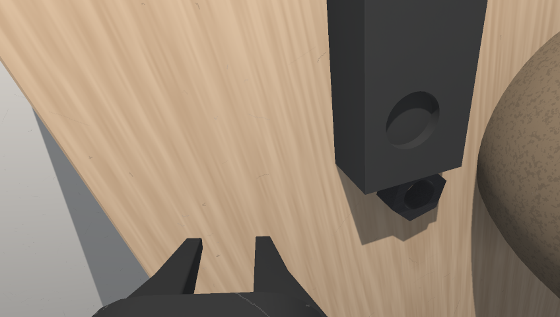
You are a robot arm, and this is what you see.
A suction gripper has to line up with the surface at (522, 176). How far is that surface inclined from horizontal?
around 79 degrees
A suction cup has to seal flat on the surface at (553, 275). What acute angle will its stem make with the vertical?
around 87 degrees
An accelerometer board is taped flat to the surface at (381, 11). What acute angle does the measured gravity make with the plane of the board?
around 90 degrees
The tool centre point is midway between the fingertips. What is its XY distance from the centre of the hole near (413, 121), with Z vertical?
around 11.0 cm
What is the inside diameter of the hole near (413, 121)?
around 3.3 cm
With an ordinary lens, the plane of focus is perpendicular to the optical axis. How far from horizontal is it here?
around 31 degrees
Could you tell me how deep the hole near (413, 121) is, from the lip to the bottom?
around 0.6 cm
